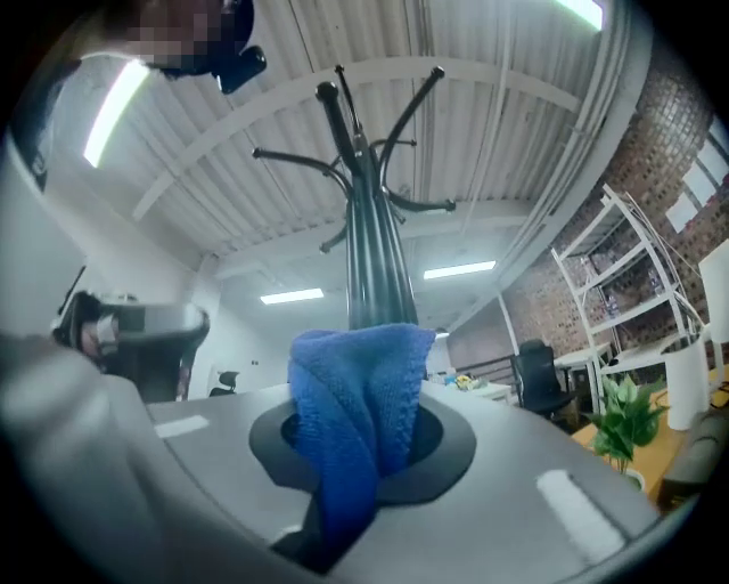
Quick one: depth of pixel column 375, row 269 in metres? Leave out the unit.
0.15
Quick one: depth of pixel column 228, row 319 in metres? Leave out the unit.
2.96
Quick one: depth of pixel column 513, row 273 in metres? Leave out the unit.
2.87
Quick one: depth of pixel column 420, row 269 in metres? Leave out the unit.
3.56
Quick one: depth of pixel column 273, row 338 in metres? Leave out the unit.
4.23
